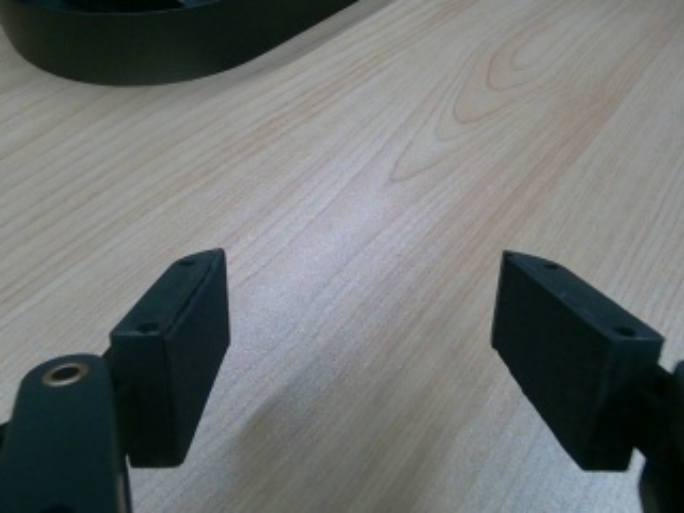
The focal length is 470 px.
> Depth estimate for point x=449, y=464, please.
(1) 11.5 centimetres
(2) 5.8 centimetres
(1) 11.5 centimetres
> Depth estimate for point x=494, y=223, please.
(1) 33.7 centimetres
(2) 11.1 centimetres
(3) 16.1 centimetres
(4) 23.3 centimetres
(3) 16.1 centimetres
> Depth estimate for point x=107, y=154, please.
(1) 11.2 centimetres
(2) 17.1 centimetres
(2) 17.1 centimetres
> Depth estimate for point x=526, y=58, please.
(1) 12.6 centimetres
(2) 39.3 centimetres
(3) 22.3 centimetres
(3) 22.3 centimetres
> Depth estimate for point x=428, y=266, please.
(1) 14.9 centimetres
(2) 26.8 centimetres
(1) 14.9 centimetres
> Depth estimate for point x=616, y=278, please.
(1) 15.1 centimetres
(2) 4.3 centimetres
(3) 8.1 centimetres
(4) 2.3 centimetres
(1) 15.1 centimetres
